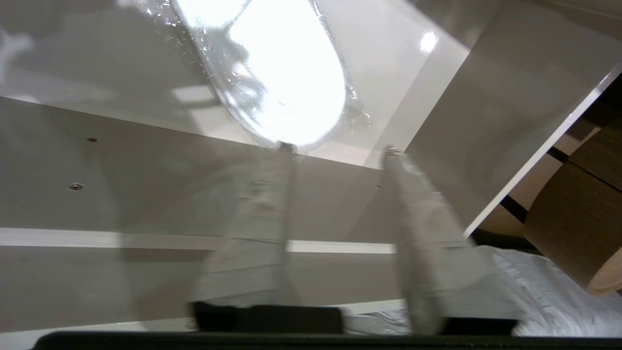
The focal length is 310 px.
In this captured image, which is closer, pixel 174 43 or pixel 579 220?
pixel 174 43

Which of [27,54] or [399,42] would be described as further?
[399,42]

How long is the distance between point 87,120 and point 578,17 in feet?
1.530

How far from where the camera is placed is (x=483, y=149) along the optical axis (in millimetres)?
355

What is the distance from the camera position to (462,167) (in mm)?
373

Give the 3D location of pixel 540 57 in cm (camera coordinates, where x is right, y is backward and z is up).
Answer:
(23.2, -31.8, 12.2)

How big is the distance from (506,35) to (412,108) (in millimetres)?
130

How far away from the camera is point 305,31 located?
28.6cm

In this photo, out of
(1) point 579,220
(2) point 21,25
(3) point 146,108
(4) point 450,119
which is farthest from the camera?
(1) point 579,220

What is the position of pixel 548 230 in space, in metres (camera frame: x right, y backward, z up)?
(0.477, -0.630, -0.110)

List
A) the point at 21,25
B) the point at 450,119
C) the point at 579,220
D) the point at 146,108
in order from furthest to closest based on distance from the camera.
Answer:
the point at 579,220 → the point at 450,119 → the point at 146,108 → the point at 21,25

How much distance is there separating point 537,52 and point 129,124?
0.415 meters

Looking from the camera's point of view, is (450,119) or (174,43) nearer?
(174,43)

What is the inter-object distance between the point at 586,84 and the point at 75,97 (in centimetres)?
46.3

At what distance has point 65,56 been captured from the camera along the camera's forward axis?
0.858 feet

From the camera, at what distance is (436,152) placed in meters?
0.414

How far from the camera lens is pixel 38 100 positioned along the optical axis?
0.905ft

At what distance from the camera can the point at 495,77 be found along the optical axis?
0.357m

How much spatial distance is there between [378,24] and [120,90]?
266 millimetres

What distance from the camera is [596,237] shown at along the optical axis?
55.1 centimetres

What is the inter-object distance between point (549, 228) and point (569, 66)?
18.18 inches

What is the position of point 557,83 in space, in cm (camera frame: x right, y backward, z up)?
(23.6, -30.0, 8.9)

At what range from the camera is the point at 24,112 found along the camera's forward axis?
0.266 m
